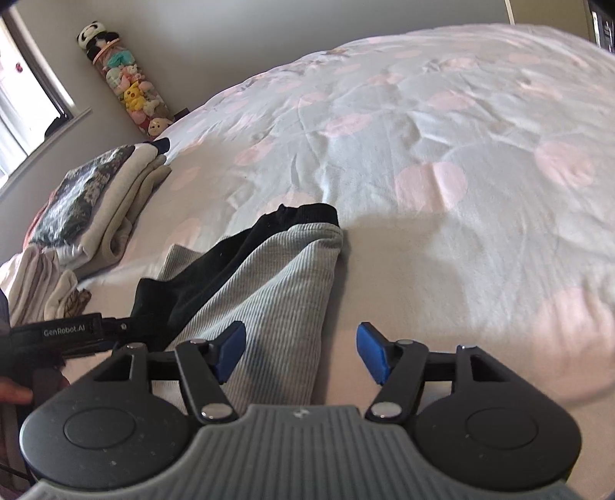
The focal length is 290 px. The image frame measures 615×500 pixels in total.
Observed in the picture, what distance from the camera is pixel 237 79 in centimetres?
161.1

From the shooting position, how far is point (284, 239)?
22.2 centimetres

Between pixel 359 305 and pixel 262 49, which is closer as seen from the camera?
pixel 359 305

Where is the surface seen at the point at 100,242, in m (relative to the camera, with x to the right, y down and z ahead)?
(-0.339, -0.029, 0.398)

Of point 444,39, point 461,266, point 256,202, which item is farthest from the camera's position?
point 444,39

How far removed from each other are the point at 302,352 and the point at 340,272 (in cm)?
8.0

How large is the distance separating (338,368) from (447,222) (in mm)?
138

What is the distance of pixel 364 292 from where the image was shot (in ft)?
0.647

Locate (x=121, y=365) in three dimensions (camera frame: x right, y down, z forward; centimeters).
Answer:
(-5.5, 3.2, 7.1)

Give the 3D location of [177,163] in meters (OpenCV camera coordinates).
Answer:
(-0.282, -0.216, 0.579)

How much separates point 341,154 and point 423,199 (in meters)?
0.132

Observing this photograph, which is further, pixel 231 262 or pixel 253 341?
pixel 231 262

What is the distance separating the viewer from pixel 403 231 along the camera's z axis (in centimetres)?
21.6

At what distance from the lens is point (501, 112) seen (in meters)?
0.255

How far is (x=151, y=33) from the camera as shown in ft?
4.277

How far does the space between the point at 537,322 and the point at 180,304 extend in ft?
0.895

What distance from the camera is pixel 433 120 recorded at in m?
0.296

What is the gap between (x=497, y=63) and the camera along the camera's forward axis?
34.0cm

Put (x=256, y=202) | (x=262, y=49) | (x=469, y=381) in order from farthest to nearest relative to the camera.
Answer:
(x=262, y=49) → (x=256, y=202) → (x=469, y=381)

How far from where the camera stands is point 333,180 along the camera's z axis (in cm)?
29.9

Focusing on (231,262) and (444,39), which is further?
(444,39)

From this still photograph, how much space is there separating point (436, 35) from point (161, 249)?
0.888 meters

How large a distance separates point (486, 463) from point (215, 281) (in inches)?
8.96
